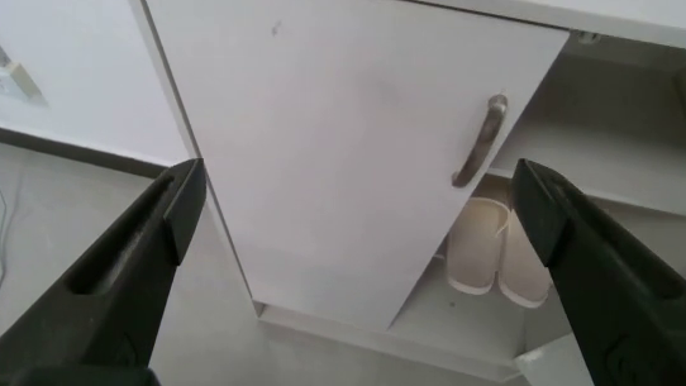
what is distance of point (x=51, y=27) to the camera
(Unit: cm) Approximately 71.0 centimetres.
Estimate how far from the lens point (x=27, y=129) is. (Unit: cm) Close to 99.8 centimetres.
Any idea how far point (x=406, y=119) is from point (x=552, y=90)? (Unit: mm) I get 289 millimetres.
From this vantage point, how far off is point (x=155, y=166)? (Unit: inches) Roughly 39.1 inches from the viewpoint.
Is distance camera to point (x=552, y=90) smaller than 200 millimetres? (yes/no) no
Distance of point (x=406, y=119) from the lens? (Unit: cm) Estimated at 31.0 centimetres.
